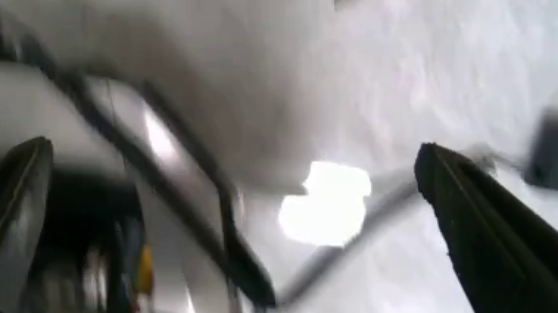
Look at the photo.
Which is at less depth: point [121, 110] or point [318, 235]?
point [121, 110]
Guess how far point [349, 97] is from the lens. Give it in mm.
715
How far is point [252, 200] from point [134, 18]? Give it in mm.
325
